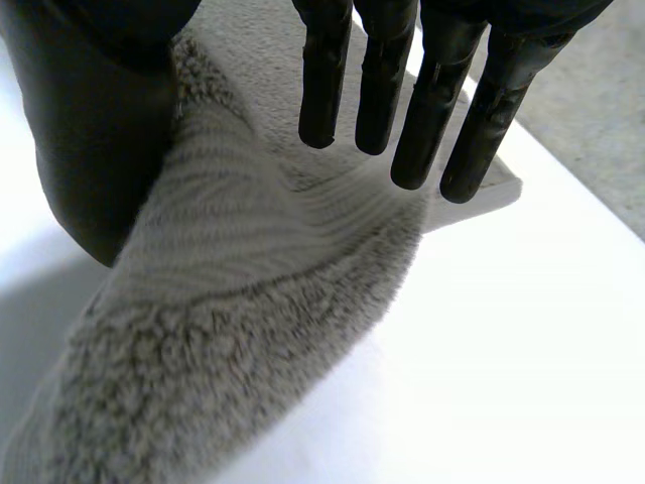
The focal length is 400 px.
How far does the camera sit from pixel (550, 109), in cm?
=> 55.7
Estimate the camera's range to pixel (522, 139). Use cm.
=> 53.7
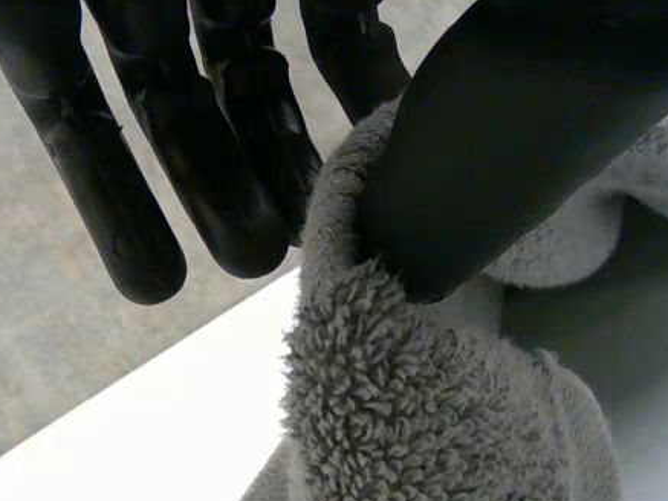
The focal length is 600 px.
How far does the camera sit from pixel (201, 344), in cm?
=> 69.4
Estimate the camera's range to pixel (411, 25). Use cm.
=> 76.0
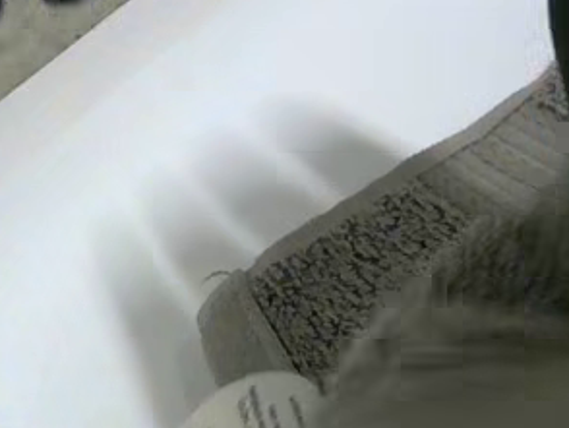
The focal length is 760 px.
How far does the camera sit from pixel (246, 159), in cm?
=> 27.1
Estimate the camera's range to pixel (93, 0). Use cm.
=> 53.8
